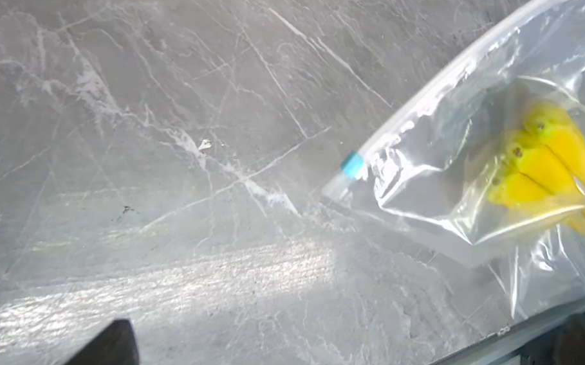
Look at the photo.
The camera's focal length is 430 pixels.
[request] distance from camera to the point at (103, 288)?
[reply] The range from the camera to the point at (103, 288) is 270 mm.
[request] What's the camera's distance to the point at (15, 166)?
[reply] The point at (15, 166) sits 237 mm from the camera.
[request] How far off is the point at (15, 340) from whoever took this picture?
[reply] Measured from the camera, the point at (15, 340) is 257 mm away.
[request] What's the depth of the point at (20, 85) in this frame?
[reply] The z-distance from the camera to the point at (20, 85) is 228 mm.
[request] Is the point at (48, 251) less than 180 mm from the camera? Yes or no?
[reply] No.
